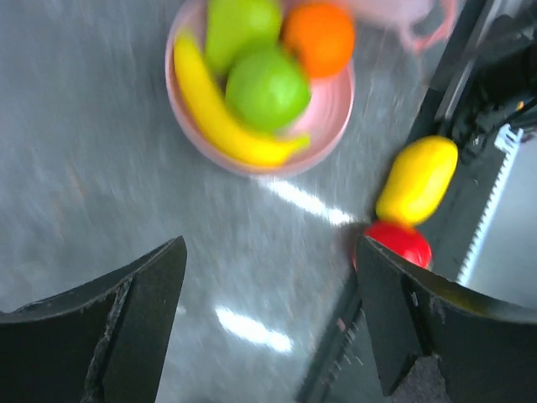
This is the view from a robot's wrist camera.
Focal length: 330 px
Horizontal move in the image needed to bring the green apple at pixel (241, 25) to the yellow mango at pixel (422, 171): right.
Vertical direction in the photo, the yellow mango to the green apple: up.
